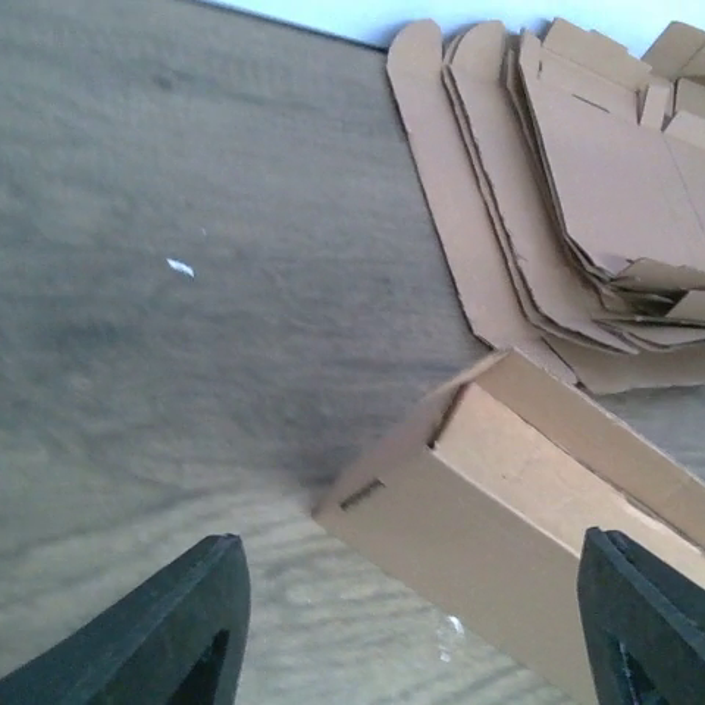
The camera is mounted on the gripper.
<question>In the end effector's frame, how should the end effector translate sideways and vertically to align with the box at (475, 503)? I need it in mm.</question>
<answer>right: 19, down: 47</answer>
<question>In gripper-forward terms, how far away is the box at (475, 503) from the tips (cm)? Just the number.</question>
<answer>7.4</answer>
